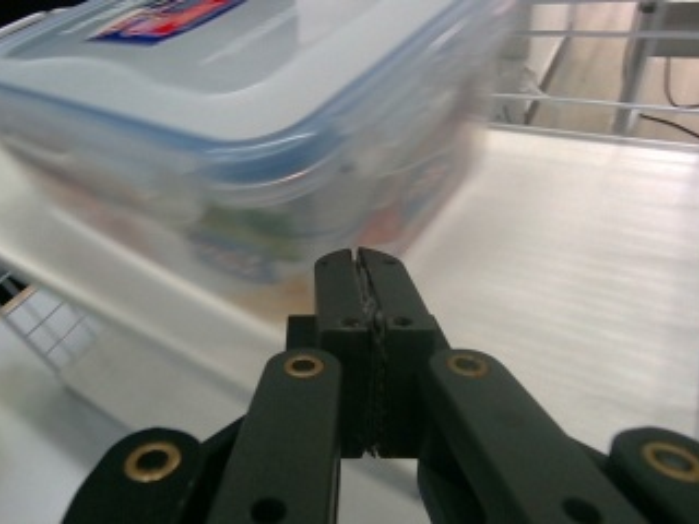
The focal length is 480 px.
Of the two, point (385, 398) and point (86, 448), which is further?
point (86, 448)

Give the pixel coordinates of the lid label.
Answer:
(162, 18)

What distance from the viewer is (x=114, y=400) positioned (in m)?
0.359

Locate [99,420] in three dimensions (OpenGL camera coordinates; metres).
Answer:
(-0.201, -0.127, -0.364)

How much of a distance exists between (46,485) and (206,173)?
0.337 metres

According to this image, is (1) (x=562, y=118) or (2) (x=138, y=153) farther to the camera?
(1) (x=562, y=118)

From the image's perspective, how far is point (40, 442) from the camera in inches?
14.06

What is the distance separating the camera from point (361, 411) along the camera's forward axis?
85mm

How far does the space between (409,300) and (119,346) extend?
37.9 cm

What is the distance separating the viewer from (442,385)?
69mm

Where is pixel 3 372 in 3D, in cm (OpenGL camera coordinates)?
(-32.3, -10.3, -41.6)

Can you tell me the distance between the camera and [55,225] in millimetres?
213

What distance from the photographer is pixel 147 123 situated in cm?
13.2

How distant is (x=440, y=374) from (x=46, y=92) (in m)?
0.161

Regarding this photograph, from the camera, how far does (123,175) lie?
0.150 metres

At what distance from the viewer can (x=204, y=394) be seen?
35.5cm

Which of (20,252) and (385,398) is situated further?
(20,252)

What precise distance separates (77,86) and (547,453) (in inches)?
6.81

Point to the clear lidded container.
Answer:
[212,140]
